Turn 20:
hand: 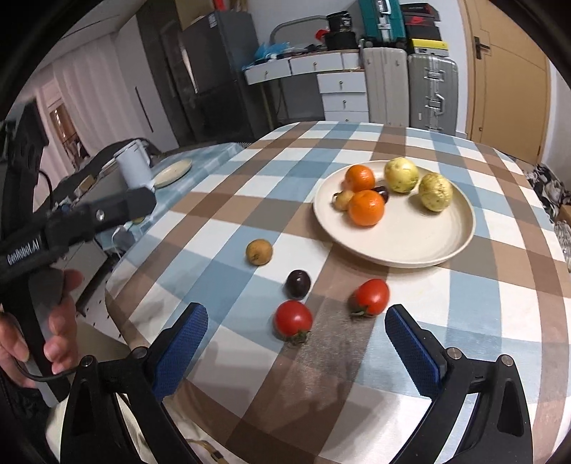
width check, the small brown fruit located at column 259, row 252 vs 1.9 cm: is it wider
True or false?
true

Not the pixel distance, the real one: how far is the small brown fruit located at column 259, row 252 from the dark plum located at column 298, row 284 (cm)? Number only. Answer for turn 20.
5.8

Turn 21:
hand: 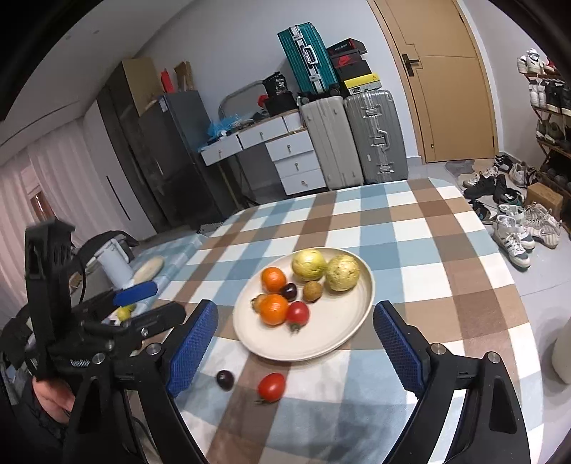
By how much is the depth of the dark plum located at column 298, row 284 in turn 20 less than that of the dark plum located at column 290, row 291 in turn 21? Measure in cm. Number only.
11.9

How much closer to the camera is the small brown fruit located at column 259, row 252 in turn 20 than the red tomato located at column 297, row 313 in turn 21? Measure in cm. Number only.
4.0

